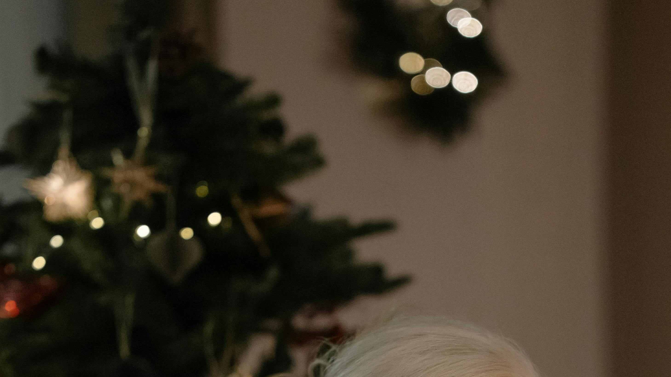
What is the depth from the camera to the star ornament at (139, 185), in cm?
201.7
